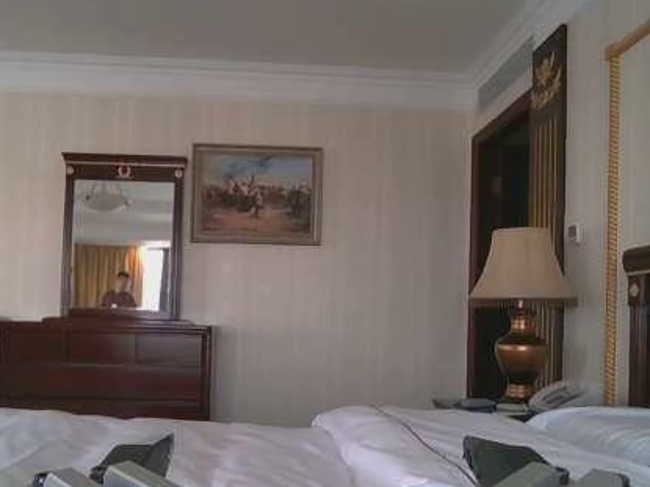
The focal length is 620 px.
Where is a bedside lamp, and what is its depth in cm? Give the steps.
Position in the image: (522, 274)
Opposite edges: (500, 229), (543, 360)
Apparent size = sqrt((543 - 500)^2 + (360 - 229)^2) = 138 px
True size: about 56.3 cm
Depth = focal length * true size / apparent size = 620 * 56.3 / 138 = 252.9 cm
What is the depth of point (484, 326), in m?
3.659
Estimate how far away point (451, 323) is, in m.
3.813
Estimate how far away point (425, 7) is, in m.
3.038
